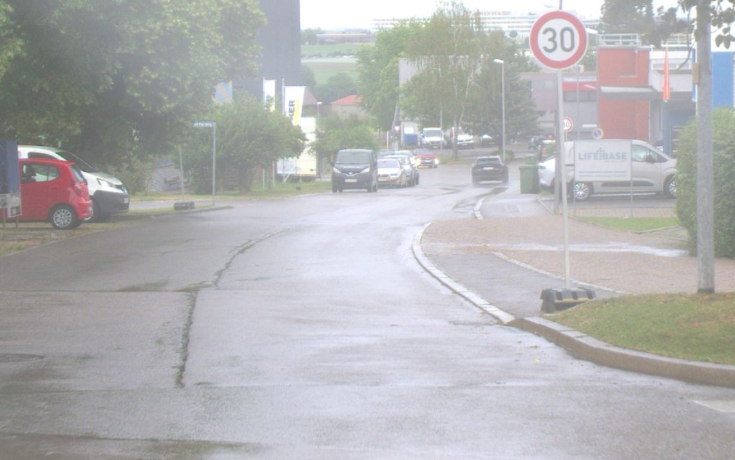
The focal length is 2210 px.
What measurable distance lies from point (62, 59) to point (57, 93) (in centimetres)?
115

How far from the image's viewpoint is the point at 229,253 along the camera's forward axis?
36.0 metres

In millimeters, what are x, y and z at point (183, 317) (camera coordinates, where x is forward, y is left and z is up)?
(21744, 1806, -853)

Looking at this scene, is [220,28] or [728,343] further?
[220,28]

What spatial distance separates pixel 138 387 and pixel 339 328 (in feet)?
17.9

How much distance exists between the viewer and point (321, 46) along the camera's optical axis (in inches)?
867

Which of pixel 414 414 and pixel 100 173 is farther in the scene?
pixel 100 173

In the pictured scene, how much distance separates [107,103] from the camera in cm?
4570

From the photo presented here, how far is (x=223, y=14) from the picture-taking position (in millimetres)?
51710

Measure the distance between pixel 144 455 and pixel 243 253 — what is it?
2516cm

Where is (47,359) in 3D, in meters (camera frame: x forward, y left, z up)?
(16.84, 2.44, -0.98)

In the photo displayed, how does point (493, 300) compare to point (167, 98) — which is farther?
point (167, 98)

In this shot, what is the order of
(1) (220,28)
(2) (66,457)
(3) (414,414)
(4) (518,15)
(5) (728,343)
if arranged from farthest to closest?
(1) (220,28) → (4) (518,15) → (5) (728,343) → (3) (414,414) → (2) (66,457)

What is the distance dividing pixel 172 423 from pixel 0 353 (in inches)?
215

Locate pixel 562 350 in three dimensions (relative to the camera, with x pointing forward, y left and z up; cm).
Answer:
(1789, -158, -96)

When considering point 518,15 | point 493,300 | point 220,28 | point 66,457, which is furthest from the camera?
point 220,28

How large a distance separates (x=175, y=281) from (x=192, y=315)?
20.3 feet

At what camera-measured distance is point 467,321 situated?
71.1 feet

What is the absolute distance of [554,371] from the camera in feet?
52.1

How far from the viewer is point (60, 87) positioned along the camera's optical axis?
139 feet

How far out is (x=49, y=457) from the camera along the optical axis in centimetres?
1115

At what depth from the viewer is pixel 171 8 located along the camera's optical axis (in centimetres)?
4239

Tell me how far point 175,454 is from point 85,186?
3710 cm
